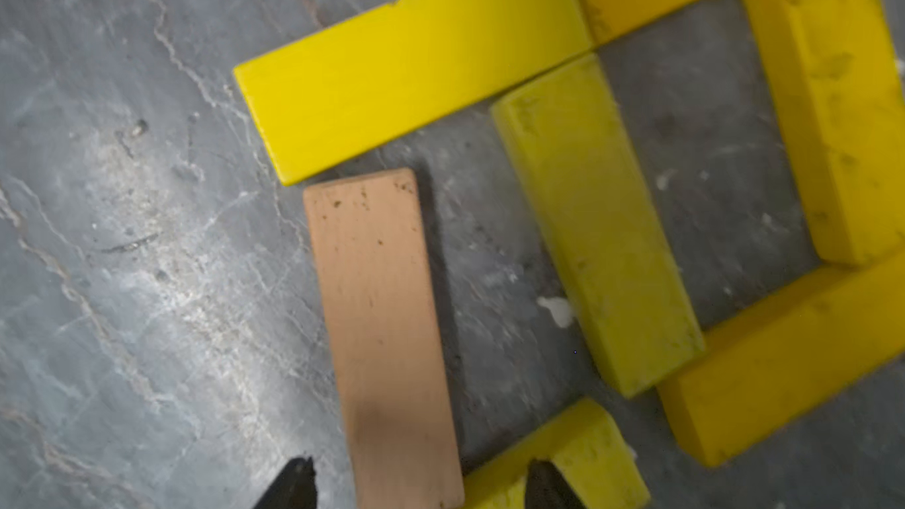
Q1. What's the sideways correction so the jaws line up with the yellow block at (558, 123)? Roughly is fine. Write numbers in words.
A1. Thirty-three millimetres right.

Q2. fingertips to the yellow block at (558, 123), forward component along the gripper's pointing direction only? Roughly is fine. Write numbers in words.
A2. Fifty-four millimetres.

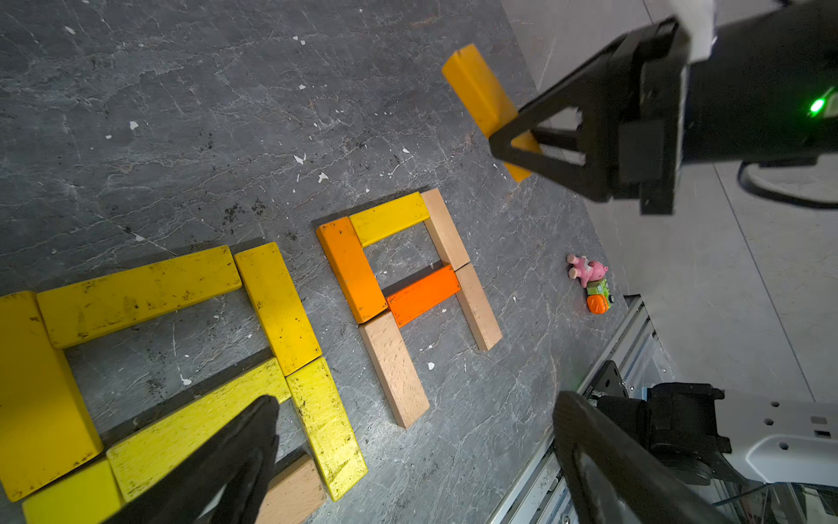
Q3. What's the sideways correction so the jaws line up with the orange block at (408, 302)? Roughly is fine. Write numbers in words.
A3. Eight millimetres left.

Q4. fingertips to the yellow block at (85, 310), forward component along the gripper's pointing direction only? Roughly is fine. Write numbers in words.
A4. Sixty-nine millimetres.

